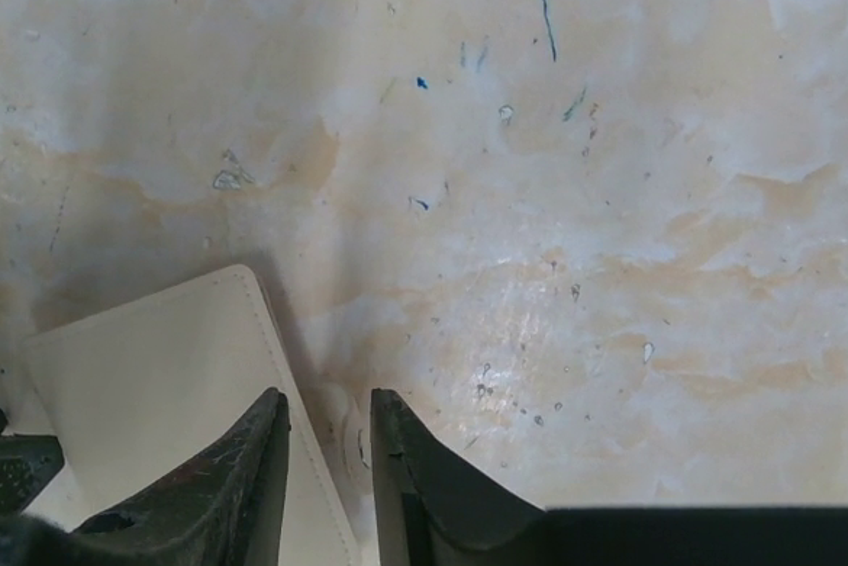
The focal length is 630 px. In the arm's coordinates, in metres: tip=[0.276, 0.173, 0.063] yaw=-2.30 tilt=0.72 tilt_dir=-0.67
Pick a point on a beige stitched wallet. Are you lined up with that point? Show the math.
Beige stitched wallet: at (154, 370)
Where the gripper would land if lowered straight down: (343, 353)
Offset right in the image ≈ -0.059 m
Offset up in the image ≈ -0.006 m
Image right, in the arm's axes = (cos(yaw), sin(yaw)) = (cos(-2.30), sin(-2.30)) = (-0.666, -0.746)
Image up, in the arm's axes = (-sin(yaw), cos(yaw)) = (0.746, -0.666)
Move = offset right × image right + offset up × image up = -0.059 × (-0.666, -0.746) + (-0.006) × (0.746, -0.666) = (0.035, 0.048) m
Target = tip + move = (0.276, 0.173) + (0.035, 0.048) = (0.311, 0.221) m
Distance to move = √(0.035² + 0.048²) = 0.059 m
Lined up (within 0.02 m)? 0.059 ≥ 0.02, so no
